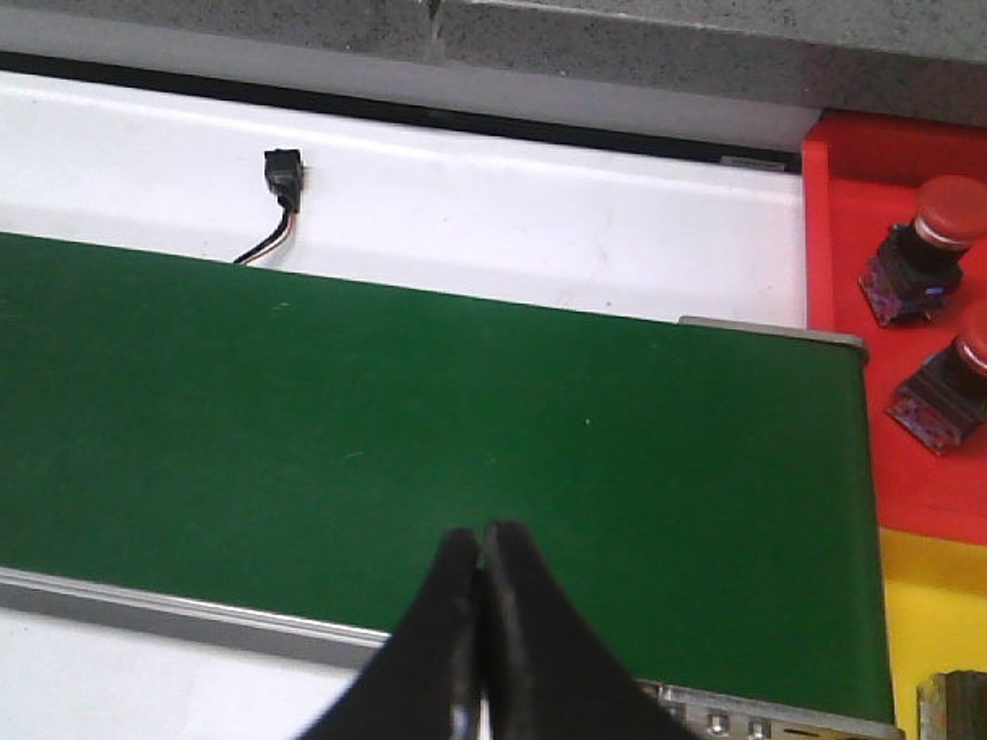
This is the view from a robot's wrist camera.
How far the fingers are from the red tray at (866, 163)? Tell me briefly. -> Something like 0.432 m.
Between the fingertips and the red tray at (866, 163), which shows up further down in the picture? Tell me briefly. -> In the picture, the fingertips appear further down.
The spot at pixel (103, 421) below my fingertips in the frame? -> No.
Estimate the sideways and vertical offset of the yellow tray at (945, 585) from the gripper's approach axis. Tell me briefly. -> Shift 0.193 m to the right and 0.134 m down.
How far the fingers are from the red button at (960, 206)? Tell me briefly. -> Something like 0.339 m.
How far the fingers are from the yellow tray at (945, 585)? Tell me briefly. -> Something like 0.304 m.
